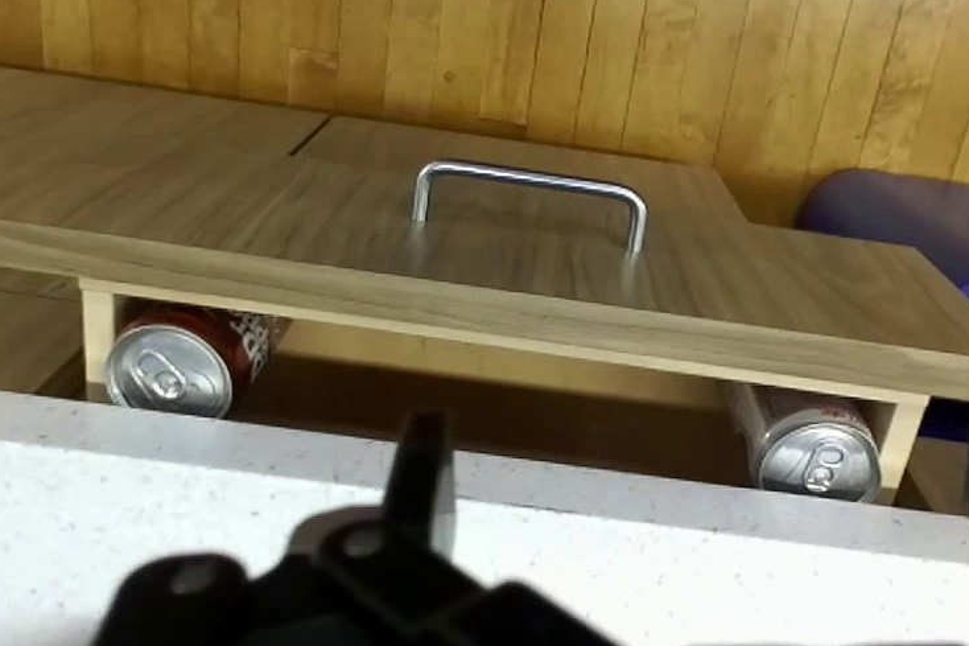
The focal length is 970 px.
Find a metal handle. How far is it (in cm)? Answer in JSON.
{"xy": [636, 202], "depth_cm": 44.5}
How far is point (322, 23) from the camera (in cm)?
111.6
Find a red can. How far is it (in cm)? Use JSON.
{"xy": [190, 352], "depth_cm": 39.9}
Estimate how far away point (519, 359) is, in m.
0.514
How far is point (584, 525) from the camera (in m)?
0.375
